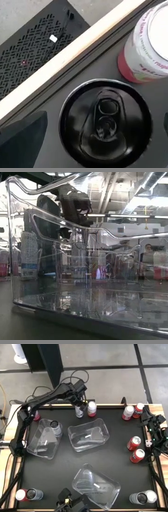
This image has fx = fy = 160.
The left-right offset of the raspberry can located at [165, 40] with respect to the end effector is 0.050 meters to the right.
Counting only the direction the gripper points, the raspberry can located at [165, 40] is ahead of the jaw tips by 0.041 meters.
